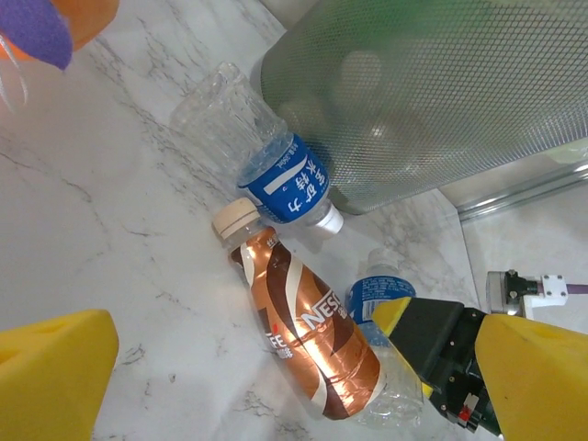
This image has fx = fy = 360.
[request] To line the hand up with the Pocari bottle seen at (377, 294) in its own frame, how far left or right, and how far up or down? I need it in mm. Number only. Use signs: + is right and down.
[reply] 71, 145
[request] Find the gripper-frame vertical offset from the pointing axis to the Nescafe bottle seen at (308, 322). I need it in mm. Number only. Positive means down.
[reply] 101
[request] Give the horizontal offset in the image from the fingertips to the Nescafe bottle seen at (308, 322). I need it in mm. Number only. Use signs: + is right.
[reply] 7
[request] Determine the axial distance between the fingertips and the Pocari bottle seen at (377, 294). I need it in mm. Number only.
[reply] 180
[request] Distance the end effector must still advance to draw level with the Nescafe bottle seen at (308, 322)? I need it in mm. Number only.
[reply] 103
